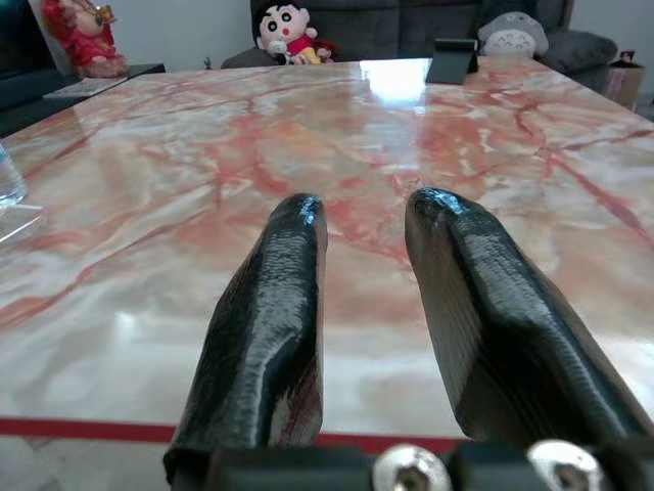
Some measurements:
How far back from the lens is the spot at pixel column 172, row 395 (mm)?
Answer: Around 211 mm.
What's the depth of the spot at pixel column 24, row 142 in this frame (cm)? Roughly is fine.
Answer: Around 59 cm.
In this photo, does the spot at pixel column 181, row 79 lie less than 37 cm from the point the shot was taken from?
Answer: No.
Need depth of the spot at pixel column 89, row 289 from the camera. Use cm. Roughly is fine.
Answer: Around 29 cm.
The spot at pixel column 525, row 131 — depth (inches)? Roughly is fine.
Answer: Around 19 in.
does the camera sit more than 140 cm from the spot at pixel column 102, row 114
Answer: No.
